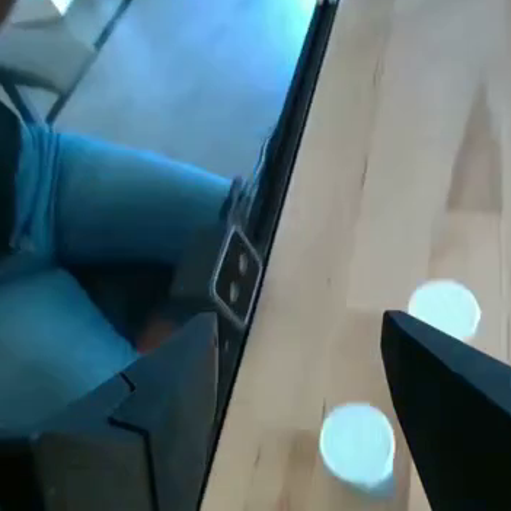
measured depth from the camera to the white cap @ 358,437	0.17 m
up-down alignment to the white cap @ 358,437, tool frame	0.06 m down
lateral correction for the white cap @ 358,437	right
